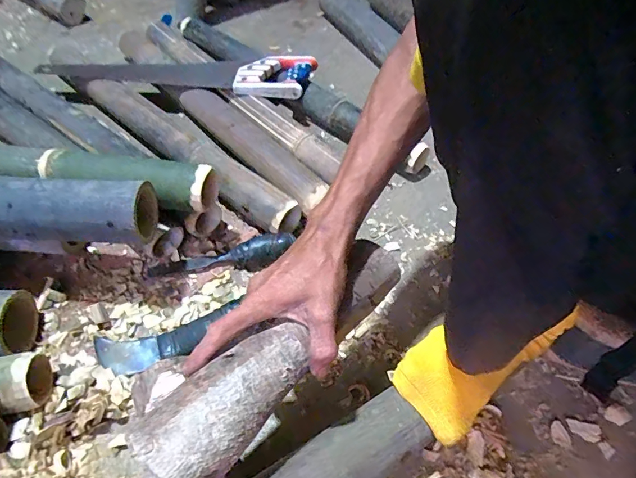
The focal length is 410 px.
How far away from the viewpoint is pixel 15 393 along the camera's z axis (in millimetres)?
377

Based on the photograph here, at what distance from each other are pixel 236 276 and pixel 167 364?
0.556ft

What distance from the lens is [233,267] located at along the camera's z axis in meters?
0.553

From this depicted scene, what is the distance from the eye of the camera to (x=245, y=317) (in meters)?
0.315

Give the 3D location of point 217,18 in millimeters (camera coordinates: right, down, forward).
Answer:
(-245, -536, 989)

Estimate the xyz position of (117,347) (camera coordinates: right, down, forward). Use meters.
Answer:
(-0.232, 0.125, 0.465)

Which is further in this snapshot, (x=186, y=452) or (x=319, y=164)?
(x=319, y=164)

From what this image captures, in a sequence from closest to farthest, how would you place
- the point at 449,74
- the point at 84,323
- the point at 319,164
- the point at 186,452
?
the point at 449,74 → the point at 186,452 → the point at 84,323 → the point at 319,164

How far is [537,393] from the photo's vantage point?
1.613ft

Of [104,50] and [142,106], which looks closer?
[142,106]

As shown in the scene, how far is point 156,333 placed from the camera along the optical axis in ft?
1.569

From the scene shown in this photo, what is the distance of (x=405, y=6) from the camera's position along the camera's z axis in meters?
0.876

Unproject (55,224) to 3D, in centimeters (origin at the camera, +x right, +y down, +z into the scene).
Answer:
(-27.9, -1.5, 42.4)

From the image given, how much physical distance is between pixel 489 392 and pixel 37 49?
114.7 cm

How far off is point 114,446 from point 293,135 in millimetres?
495

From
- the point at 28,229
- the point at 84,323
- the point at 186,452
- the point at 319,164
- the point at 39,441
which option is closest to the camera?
the point at 186,452

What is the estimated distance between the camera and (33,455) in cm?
37.3

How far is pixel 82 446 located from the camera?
405mm

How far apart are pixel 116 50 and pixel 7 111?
14.06 inches

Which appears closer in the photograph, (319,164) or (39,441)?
(39,441)

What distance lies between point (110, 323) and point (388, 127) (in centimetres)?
38.9

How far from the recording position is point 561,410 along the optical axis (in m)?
0.480

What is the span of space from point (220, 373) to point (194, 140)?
1.428 feet
